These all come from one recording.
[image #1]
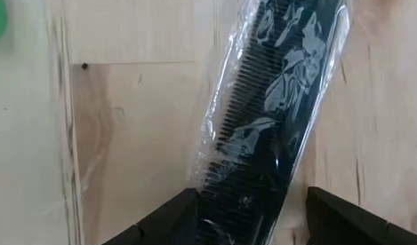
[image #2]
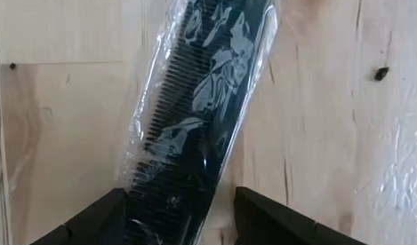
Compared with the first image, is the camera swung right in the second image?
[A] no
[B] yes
[B] yes
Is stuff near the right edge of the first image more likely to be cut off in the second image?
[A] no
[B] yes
[A] no
